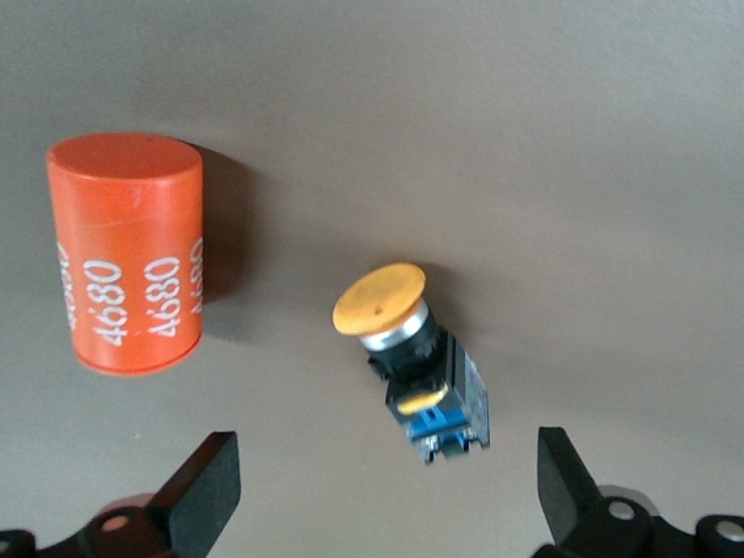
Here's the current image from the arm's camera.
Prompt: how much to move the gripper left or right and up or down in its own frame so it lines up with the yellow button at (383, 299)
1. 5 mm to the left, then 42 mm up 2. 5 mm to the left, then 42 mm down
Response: 1

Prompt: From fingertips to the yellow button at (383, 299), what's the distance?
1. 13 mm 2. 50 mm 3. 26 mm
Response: 2

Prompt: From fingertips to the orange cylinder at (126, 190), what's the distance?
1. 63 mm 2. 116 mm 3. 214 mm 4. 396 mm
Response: 2

